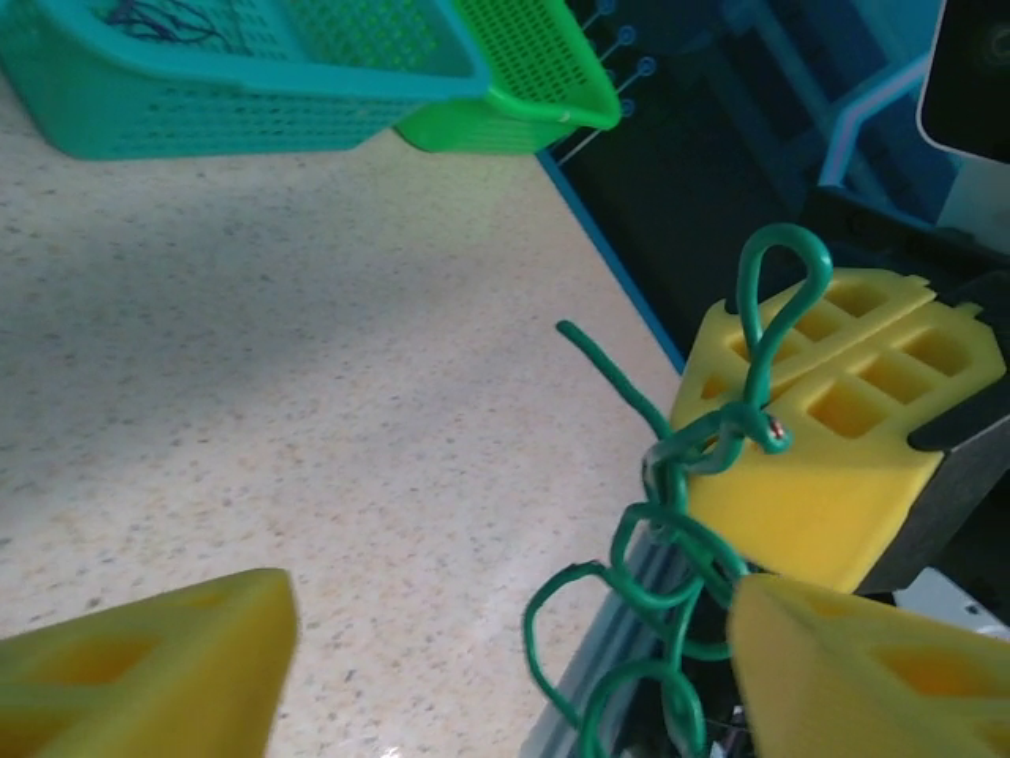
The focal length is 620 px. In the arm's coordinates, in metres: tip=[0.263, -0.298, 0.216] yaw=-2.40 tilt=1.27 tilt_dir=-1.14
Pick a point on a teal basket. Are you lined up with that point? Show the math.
Teal basket: pixel (300, 75)
Where the gripper would land if lowered vertically: (109, 740)
Error right in the picture ~ -0.046 m (measured in the arm's xy plane; from this camera angle, the point appears right of the landing spot)
Error up in the picture ~ 0.239 m
Picture right, in the arm's axes = (cos(yaw), sin(yaw)) = (cos(-2.40), sin(-2.40)) = (-0.737, -0.675)
Picture up, in the arm's axes = (-sin(yaw), cos(yaw)) = (0.675, -0.737)
Move = error right * picture right + error up * picture up = -0.046 * (-0.737, -0.675) + 0.239 * (0.675, -0.737) = (0.195, -0.145) m
Goal = tip + move = (0.263, -0.298) + (0.195, -0.145) = (0.458, -0.443) m
Length of the move = sqrt(0.195**2 + (-0.145)**2) = 0.243 m
Lined up (within 0.02 m)? 0.243 >= 0.02, so no
